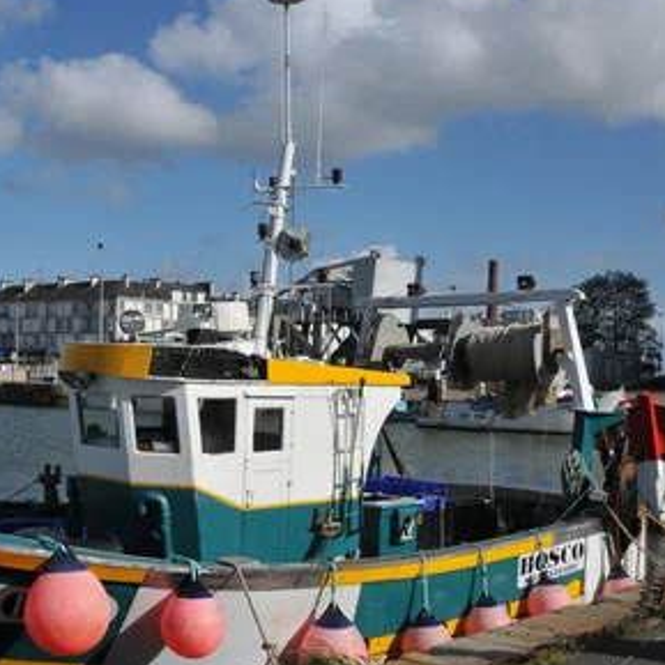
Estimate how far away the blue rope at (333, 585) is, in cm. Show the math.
Opposite edges: (333, 559), (334, 605)
Actual size ≈ 33.4 cm
Size in the image = √((334 - 333)² + (605 - 559)²) = 46 px
Focal length ≈ 1080 px
Depth = focal length · actual size / size in the image = 1080 · 33.4 / 46 = 784.2 cm
